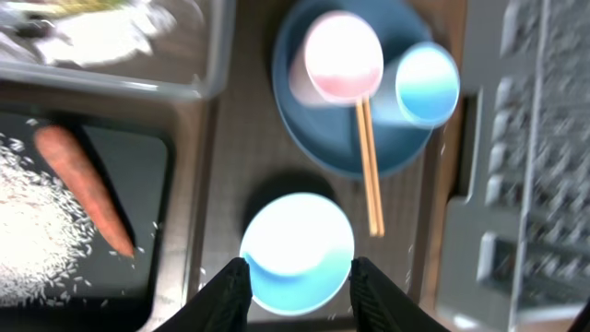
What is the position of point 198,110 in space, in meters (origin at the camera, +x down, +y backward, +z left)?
(-0.057, -0.304, 0.100)

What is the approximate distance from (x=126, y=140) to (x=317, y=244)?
0.750ft

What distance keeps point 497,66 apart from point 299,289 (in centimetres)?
36.3

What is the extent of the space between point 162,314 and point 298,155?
21.6 centimetres

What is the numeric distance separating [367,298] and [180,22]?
0.314m

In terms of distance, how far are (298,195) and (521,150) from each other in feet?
0.862

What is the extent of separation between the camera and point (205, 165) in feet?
1.007

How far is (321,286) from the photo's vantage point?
1.053 ft

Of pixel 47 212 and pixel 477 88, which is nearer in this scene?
pixel 47 212

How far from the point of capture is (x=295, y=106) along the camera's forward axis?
32.7 cm

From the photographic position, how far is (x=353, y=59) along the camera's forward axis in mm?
277

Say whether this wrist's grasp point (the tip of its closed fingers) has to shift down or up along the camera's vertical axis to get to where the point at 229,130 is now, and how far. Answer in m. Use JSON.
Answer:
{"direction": "up", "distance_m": 0.072}

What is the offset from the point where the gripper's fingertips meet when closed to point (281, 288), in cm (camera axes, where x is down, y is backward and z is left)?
(9.8, -22.9, 1.6)

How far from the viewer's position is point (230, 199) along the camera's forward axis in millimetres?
316

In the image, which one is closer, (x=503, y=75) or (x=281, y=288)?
(x=281, y=288)

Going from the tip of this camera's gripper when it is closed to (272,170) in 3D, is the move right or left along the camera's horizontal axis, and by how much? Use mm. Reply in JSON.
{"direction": "left", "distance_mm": 27}

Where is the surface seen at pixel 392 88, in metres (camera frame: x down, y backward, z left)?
(-0.074, -0.284, -0.090)

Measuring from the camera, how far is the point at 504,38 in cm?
36.8

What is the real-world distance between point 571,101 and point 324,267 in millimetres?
363

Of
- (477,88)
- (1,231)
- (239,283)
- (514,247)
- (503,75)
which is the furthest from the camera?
(477,88)

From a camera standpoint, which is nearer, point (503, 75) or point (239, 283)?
point (239, 283)

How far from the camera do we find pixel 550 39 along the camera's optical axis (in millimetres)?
340

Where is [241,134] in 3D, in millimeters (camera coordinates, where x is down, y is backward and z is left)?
(-34, -318, 59)

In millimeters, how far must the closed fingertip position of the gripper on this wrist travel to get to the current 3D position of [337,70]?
215

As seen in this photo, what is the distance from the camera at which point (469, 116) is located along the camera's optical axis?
40.2 centimetres

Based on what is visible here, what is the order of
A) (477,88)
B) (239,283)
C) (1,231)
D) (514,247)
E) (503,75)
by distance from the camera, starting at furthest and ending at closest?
(477,88) → (503,75) → (514,247) → (1,231) → (239,283)

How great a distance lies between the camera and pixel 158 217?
0.294 m
